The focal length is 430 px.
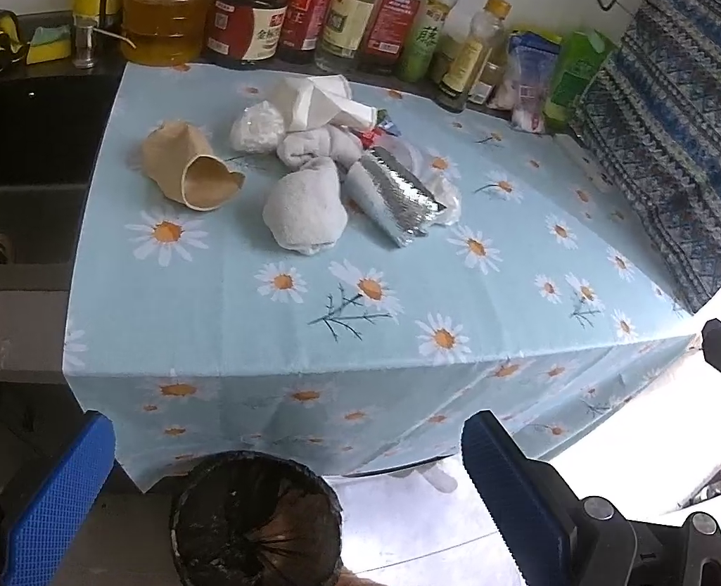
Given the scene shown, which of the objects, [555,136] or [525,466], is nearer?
[525,466]

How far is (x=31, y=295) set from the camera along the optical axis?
0.25m

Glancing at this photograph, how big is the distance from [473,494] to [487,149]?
106.9 centimetres

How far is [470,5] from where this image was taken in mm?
588

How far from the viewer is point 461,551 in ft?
3.70

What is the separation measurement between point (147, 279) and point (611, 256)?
611 mm

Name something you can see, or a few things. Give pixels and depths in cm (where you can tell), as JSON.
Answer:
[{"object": "black liner", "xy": [256, 537], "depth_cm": 62.9}, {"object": "patterned cloth", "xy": [712, 107]}, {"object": "silver foil wrapper", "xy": [395, 195], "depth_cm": 37.8}, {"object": "crushed brown paper cup", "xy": [188, 167], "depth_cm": 29.7}, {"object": "daisy tablecloth", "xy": [360, 319], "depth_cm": 34.8}, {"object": "white paper cup", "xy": [314, 100], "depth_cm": 37.9}]

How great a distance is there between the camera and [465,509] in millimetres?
1206

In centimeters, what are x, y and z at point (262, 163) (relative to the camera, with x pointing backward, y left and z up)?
(-41.2, 9.5, 12.9)

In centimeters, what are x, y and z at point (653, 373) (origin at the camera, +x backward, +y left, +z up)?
(-65.0, -54.1, -14.0)

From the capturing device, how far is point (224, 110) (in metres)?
0.44

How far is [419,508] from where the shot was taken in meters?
1.16

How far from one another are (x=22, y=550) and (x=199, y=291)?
268 millimetres

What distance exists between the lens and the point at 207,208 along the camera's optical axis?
1.121 feet

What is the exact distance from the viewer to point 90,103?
17.34 inches

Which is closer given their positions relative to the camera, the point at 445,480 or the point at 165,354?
the point at 165,354

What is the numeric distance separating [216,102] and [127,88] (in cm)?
11.0
